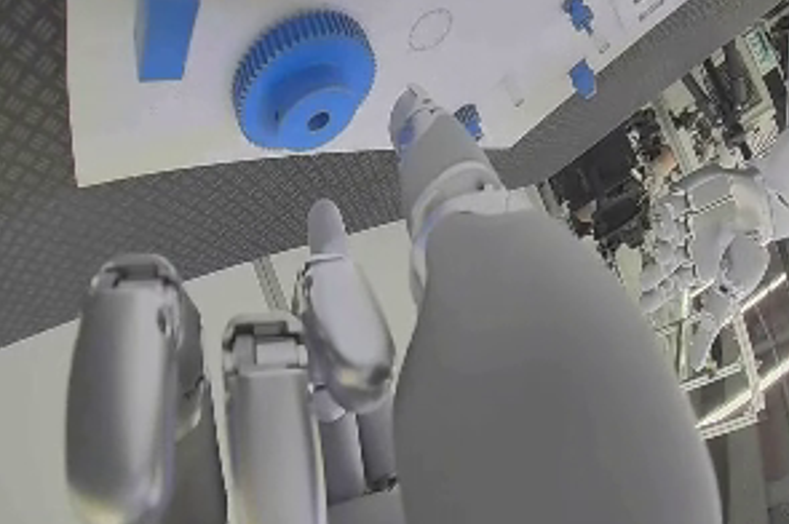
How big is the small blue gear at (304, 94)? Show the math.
Real size ≈ 4.7 cm
Edge pixels: (304, 14), (304, 148)
Size in the image = 148 - 14 = 134 px
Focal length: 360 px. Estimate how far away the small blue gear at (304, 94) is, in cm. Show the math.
Distance from the camera = focal length * real size / size in the image = 360 * 4.7 / 134 = 12.6 cm
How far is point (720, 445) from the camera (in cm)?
214.0
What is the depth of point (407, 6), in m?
0.14
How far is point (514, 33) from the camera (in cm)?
19.9
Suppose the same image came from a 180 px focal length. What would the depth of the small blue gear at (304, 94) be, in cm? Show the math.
Distance from the camera = focal length * real size / size in the image = 180 * 4.7 / 134 = 6.3 cm
